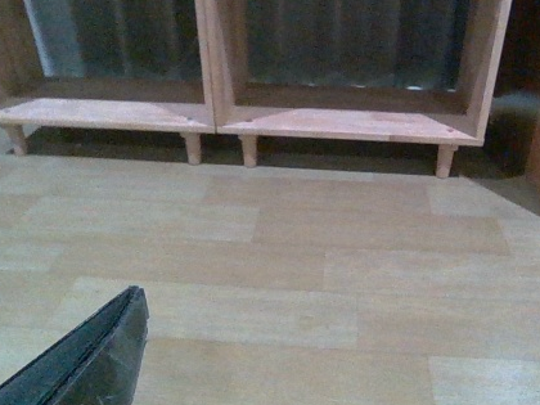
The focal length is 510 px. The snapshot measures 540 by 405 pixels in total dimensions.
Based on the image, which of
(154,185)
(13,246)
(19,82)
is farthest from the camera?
(19,82)

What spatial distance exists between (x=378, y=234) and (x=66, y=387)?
0.954 metres

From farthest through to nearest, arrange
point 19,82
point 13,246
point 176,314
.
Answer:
point 19,82 → point 13,246 → point 176,314

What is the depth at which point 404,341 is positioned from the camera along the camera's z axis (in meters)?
0.777

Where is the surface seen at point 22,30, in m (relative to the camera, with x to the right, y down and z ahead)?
(-0.605, -0.424, 1.287)

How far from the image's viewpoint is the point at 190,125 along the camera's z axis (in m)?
1.173

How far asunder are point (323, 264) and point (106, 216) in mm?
468

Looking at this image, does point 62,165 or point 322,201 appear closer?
point 322,201

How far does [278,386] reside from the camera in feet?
2.367

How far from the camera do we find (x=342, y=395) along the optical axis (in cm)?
70.3

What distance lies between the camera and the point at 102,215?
109.0cm

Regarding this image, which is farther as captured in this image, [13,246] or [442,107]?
[442,107]

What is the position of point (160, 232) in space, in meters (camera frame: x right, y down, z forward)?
(-0.216, 0.058, 1.035)

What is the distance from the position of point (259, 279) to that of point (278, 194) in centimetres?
27.0

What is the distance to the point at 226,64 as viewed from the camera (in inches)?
44.42

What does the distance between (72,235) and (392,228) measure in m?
0.632

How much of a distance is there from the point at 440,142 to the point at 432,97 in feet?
0.705

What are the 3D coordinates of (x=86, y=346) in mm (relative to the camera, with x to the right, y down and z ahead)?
(-29, 23, 83)

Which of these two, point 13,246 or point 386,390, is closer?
point 386,390

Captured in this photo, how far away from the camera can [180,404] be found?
70.4 centimetres

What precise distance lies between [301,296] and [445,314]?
239 millimetres

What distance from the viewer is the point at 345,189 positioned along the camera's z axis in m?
1.132

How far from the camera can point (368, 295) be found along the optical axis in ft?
2.831
